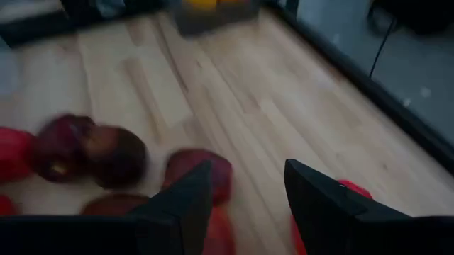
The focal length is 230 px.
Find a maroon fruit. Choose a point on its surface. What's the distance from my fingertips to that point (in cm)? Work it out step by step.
Where the fingertips would meet: at (251, 168), depth ~ 10.9 cm
Maroon fruit: at (59, 158), depth ~ 24.7 cm
Ahead = object depth - fingertip depth = 24.7 - 10.9 = 13.8 cm
Right of the fingertips ~ -19.4 cm
Down from the fingertips ~ 1.3 cm
Total distance = sqrt(ahead**2 + right**2 + down**2) = sqrt(13.8**2 + (-19.4)**2 + 1.3**2) = 23.8 cm
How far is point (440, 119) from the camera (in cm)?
132.4
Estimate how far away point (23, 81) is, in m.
0.383
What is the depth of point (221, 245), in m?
0.186
